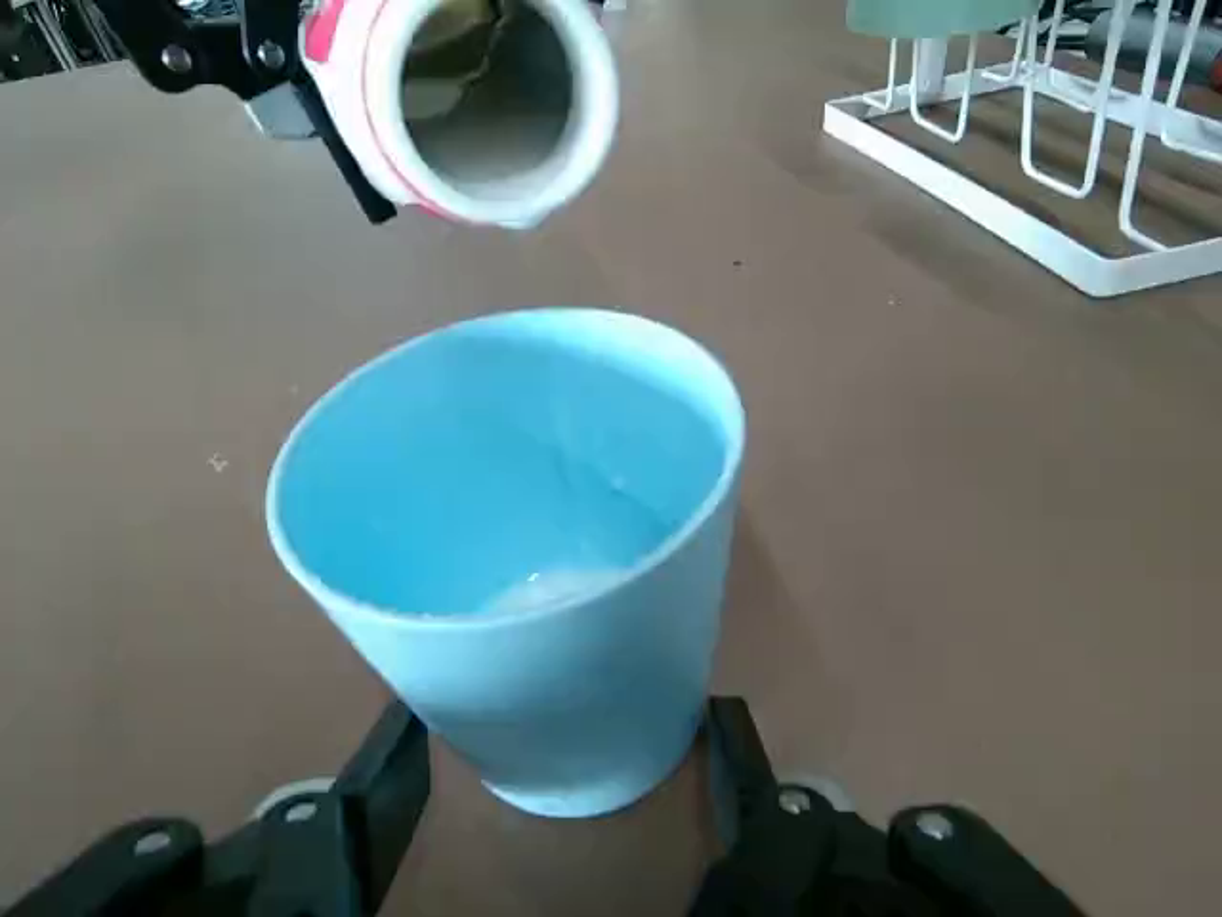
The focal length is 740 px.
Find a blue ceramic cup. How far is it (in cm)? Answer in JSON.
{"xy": [503, 505], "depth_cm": 16.6}
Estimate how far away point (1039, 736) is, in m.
0.154
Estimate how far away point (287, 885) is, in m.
0.083
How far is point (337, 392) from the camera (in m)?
0.130
